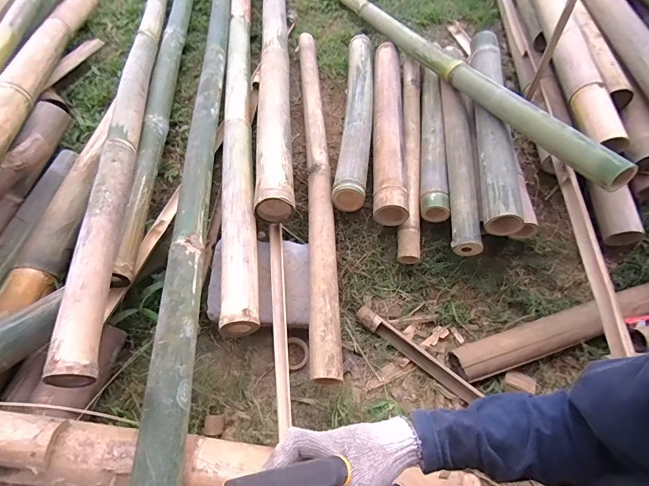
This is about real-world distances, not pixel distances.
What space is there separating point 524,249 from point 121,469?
83.3 cm

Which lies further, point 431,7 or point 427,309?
point 431,7

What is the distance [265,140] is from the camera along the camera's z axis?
803 mm

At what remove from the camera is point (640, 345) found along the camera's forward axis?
572 millimetres

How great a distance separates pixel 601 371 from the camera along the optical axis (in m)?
0.338

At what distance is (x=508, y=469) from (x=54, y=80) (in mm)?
1369

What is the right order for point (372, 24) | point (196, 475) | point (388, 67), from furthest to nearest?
point (372, 24) → point (388, 67) → point (196, 475)

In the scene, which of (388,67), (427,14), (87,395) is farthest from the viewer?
(427,14)

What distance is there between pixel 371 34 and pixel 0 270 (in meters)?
1.160

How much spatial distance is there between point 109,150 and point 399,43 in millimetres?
818

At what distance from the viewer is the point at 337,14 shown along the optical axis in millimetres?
1295

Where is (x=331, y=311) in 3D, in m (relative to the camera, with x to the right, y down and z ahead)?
(0.011, 0.119, 0.637)

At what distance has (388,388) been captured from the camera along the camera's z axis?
2.351 ft

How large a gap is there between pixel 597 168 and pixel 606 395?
1.448 ft

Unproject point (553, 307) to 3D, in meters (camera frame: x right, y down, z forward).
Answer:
(0.471, 0.133, 0.755)

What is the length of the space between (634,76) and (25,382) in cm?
133.9

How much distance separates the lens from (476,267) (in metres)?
0.810

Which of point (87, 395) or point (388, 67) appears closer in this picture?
point (87, 395)

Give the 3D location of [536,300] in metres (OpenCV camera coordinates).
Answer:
(0.440, 0.119, 0.761)

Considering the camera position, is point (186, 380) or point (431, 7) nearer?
point (186, 380)

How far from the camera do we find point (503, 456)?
39.3 cm

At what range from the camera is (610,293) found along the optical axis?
0.576m

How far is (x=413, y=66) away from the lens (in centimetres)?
102.6
